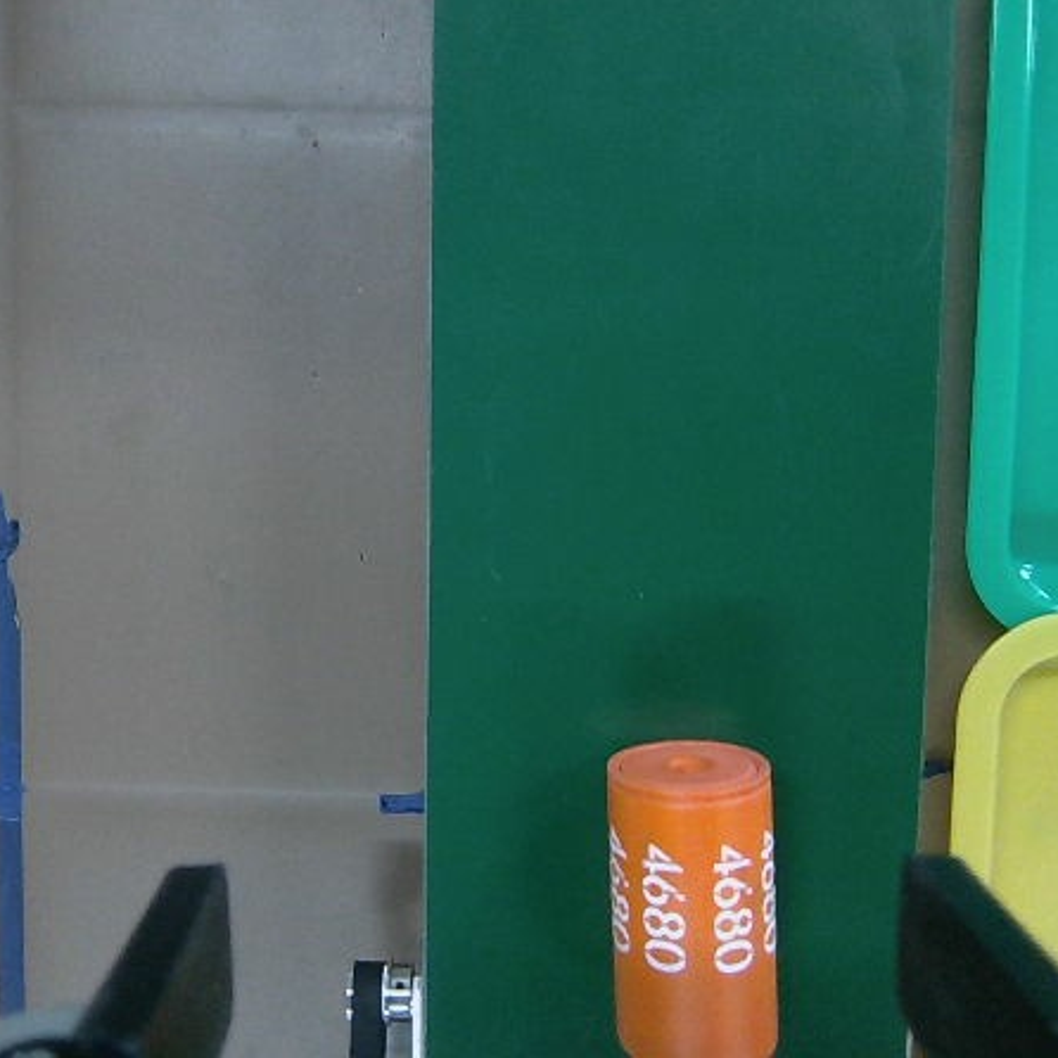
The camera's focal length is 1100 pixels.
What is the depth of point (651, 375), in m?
0.321
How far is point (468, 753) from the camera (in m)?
0.329
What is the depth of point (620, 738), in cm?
32.9
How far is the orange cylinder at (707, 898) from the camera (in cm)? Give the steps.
Actual size ≈ 4.3 cm
Edges: (613, 901), (774, 897)
Size in pixels = sqrt((774 - 613)^2 + (901 - 897)^2) = 161 px
Depth = focal length * actual size / size in pixels = 1100 * 4.3 / 161 = 29.4 cm
